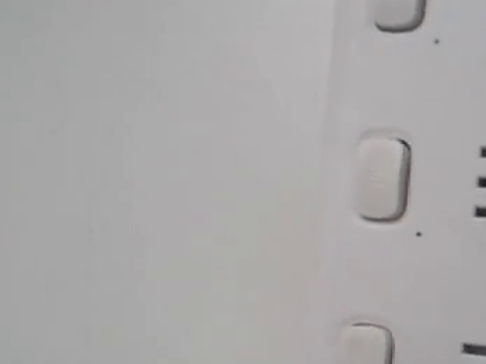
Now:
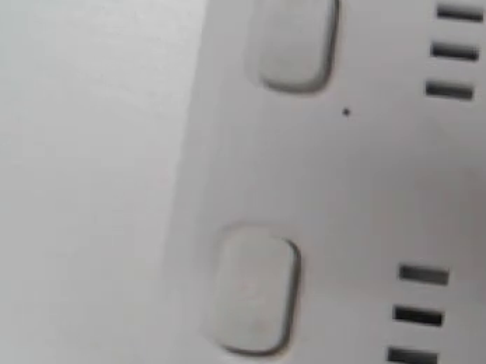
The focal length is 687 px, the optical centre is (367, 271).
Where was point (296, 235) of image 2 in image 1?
[389, 323]
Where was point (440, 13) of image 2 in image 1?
[484, 153]
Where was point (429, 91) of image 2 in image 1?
[477, 214]
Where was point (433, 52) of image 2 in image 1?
[479, 184]
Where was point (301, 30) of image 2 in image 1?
[385, 175]
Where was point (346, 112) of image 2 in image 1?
[418, 234]
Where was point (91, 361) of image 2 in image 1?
out of view
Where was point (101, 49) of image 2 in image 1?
[260, 172]
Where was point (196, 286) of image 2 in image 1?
[327, 363]
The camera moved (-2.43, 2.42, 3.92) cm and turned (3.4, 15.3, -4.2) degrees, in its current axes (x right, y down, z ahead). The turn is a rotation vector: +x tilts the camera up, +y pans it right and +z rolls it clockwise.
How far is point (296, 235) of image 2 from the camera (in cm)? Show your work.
Same point in image 1: (389, 323)
Lens distortion: small
Corrected for the turn = (389, 323) rotated by (-3.4, -15.3, 4.2) degrees = (197, 361)
Disparity in y = 361 − 235 = 126 px
Pixels from centre = 361 − 271 = 90 px
Depth = (focal length × move down − pixels from centre × move ahead) ÷ disparity = (687 × 2.42 − 90 × 3.92) ÷ 126 = (1662.54 − 352.8) ÷ 126 = 1309.74 ÷ 126 = 10.4 cm
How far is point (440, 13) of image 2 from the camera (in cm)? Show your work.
Same point in image 1: (484, 153)
Lens distortion: small
Corrected for the turn = (484, 153) rotated by (-3.4, -15.3, 4.2) degrees = (306, 198)
Disparity in y = 198 − 13 = 185 px
Pixels from centre = 198 − 271 = -73 px
Depth = (focal length × move down − pixels from centre × move ahead) ÷ disparity = (687 × 2.42 − (-73) × 3.92) ÷ 185 = (1662.54 − (-286.16)) ÷ 185 = 1948.7 ÷ 185 = 10.5 cm
